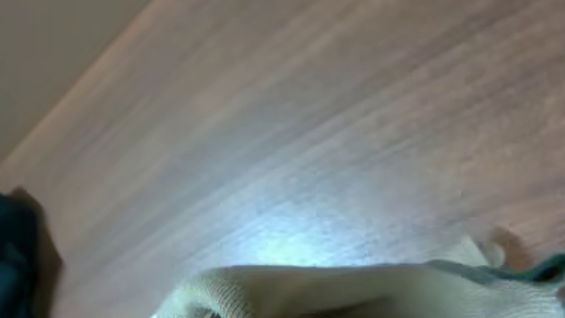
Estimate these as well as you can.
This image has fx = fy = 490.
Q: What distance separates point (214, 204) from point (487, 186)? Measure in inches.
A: 9.0
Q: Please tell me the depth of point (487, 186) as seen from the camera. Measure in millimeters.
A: 288
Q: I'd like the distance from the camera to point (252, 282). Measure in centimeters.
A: 9.8
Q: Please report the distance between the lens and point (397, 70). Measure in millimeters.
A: 330
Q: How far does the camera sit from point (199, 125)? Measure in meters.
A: 0.451
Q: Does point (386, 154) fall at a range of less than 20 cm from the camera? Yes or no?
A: No.
